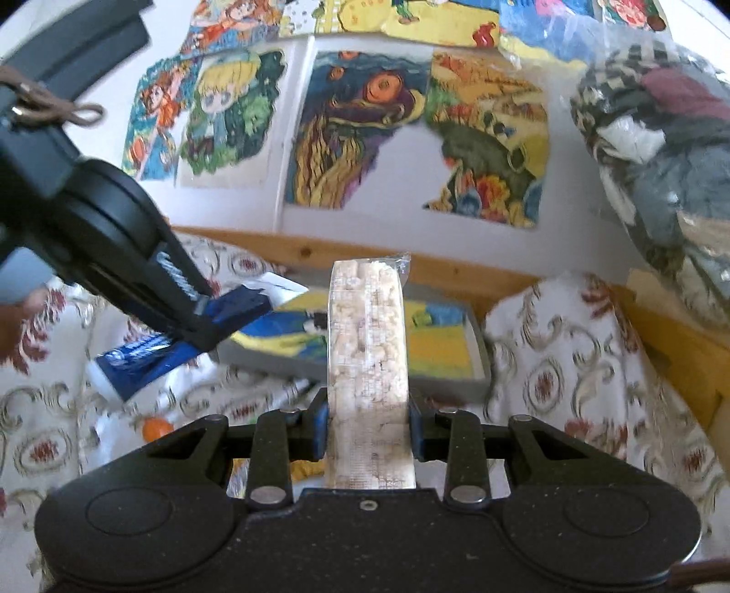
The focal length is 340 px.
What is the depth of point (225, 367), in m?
0.440
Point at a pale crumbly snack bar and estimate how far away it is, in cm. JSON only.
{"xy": [368, 439], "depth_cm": 11.6}
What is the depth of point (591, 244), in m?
0.614
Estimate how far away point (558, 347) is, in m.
0.380
